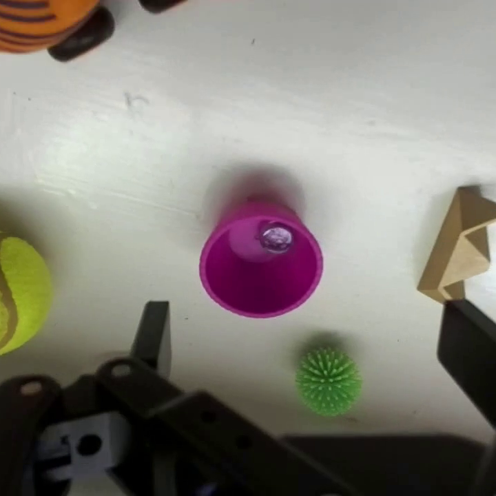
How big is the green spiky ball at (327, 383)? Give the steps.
True span ≈ 3.9 cm
Edges: (317, 413), (338, 351)
Apparent span = √((338 − 317)² + (413 − 351)²) = 65 px
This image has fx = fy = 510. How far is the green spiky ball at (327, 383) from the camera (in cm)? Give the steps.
Depth = focal length × true span / apparent span = 510 × 3.9 / 65 = 30.6 cm
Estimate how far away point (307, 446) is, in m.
0.091
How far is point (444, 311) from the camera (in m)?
0.156
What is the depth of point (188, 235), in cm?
27.3
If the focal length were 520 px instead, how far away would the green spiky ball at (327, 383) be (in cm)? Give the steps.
Depth = focal length × true span / apparent span = 520 × 3.9 / 65 = 31.2 cm
